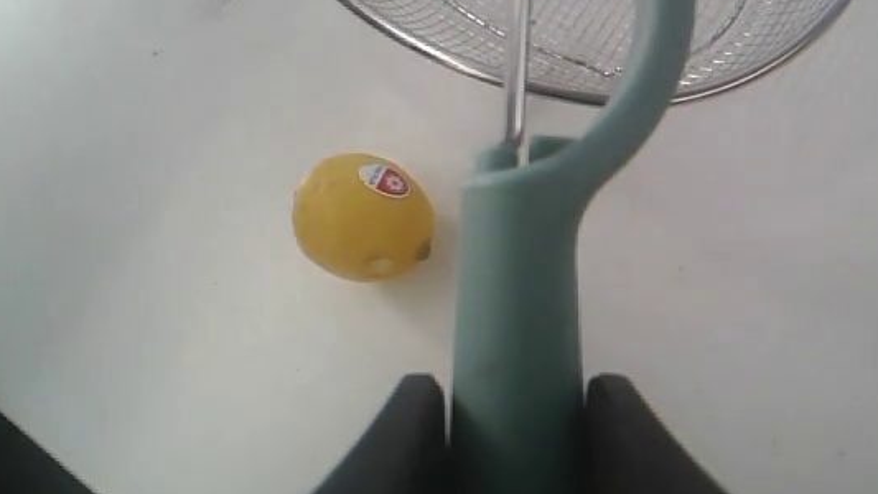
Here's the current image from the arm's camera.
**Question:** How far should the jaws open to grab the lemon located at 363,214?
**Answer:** roughly 6.1 centimetres

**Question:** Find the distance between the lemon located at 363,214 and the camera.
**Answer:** roughly 33.6 centimetres

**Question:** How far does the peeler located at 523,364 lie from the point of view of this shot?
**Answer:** roughly 10.9 centimetres

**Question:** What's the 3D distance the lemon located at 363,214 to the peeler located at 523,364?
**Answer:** roughly 23.6 centimetres

